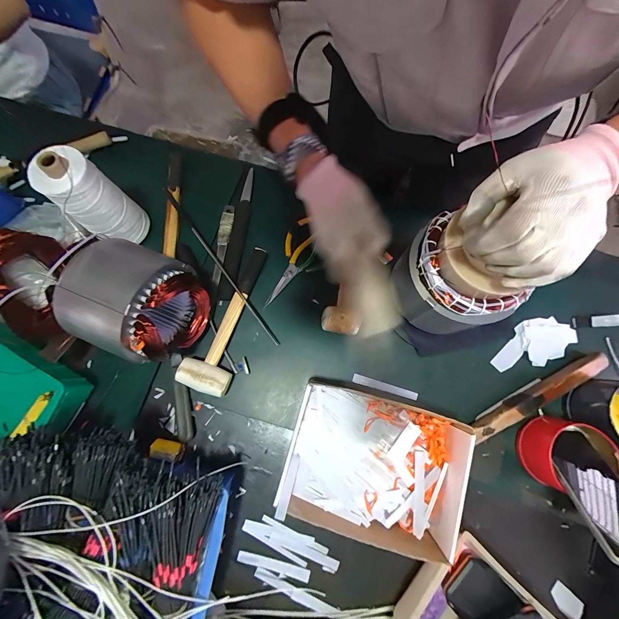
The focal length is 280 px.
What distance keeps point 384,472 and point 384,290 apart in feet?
0.894

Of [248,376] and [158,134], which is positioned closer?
[248,376]

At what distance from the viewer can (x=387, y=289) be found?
320 millimetres

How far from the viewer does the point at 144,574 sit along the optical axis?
344mm

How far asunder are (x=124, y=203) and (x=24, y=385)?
32.0cm

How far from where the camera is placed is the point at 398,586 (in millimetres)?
425

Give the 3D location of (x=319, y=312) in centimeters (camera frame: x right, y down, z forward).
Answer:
(1.7, 0.5, 51.3)

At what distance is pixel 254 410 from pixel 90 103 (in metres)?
1.356

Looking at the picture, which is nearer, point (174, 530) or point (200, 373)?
point (174, 530)

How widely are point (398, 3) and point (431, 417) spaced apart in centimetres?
49.0

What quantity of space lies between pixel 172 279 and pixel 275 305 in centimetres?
18.1

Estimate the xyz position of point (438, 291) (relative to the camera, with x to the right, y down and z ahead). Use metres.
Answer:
(0.160, -0.022, 0.351)

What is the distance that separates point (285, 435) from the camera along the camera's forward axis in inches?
18.40

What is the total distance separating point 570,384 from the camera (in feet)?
1.487

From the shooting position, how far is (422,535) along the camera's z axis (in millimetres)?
400

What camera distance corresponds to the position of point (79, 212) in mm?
411

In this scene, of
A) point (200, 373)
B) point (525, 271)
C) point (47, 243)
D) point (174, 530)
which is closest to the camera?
point (525, 271)

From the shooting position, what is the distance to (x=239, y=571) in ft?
1.399

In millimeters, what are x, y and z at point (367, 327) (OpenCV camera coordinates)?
(62, 19, 306)

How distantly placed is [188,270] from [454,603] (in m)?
0.611

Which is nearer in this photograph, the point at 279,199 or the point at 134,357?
the point at 134,357

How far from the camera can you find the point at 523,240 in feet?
0.752

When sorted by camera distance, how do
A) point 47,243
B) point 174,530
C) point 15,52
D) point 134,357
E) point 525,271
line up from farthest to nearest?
point 15,52 > point 47,243 > point 134,357 > point 174,530 > point 525,271
